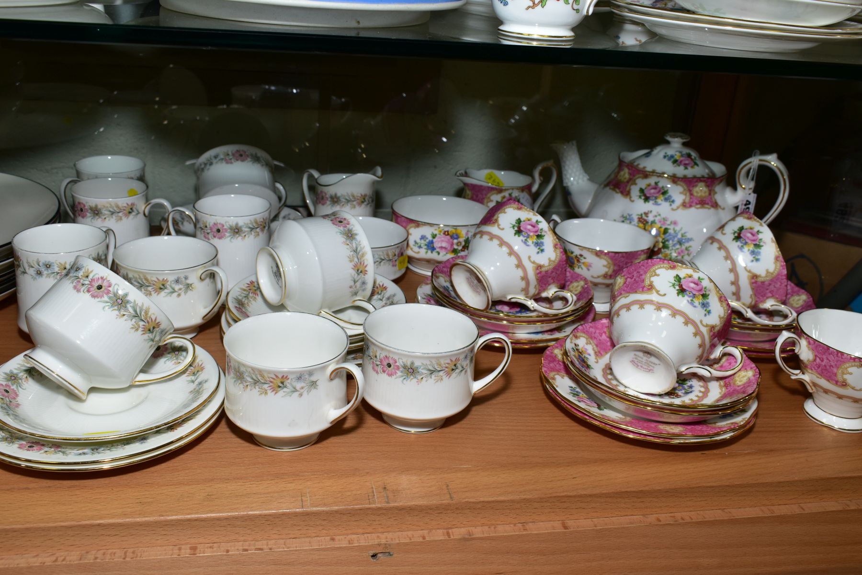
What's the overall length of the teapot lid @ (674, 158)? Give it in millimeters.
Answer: About 81 millimeters, I think.
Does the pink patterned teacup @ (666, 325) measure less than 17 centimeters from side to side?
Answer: yes
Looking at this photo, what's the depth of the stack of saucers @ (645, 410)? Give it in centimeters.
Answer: Its depth is about 86.6 centimeters.
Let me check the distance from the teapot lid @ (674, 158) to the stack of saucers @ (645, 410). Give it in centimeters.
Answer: I'd say 30.6 centimeters.
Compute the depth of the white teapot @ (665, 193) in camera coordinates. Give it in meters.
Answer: Approximately 1.067 meters.
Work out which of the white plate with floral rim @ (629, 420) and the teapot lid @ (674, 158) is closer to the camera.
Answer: The white plate with floral rim, it seems.
